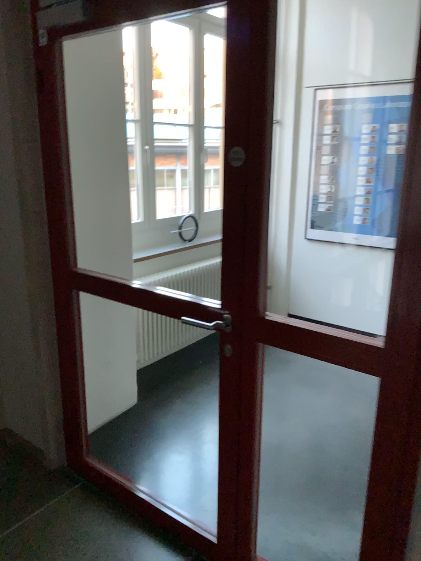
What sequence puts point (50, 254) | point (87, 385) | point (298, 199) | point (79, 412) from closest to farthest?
point (50, 254), point (79, 412), point (87, 385), point (298, 199)

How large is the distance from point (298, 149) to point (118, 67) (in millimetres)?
2120

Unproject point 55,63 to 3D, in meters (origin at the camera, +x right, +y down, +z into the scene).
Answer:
(-0.64, -0.87, 1.93)

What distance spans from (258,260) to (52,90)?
1177 millimetres

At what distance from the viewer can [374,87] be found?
12.1 ft

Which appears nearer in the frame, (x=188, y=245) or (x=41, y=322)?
(x=41, y=322)

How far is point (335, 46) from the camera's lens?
3.82 metres

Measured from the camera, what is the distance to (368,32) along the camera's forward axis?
12.0 feet

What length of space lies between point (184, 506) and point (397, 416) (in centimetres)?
125

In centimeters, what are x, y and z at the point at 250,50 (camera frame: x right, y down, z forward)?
(12, -66, 137)

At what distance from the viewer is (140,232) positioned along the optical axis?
354cm

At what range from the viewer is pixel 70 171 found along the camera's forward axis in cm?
231

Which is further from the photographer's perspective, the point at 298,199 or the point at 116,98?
the point at 298,199

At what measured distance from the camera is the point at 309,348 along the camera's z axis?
146cm

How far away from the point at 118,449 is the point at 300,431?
3.49ft

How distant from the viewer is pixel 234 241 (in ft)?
4.85

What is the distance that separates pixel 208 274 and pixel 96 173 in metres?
1.49

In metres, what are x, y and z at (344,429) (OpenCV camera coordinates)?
(0.81, 0.93, 2.81)

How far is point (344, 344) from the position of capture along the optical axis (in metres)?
1.39

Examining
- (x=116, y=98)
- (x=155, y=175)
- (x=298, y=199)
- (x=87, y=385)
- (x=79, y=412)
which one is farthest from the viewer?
(x=298, y=199)

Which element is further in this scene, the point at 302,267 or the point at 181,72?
the point at 302,267

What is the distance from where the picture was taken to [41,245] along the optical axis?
2.19 m

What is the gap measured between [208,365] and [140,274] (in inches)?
36.7
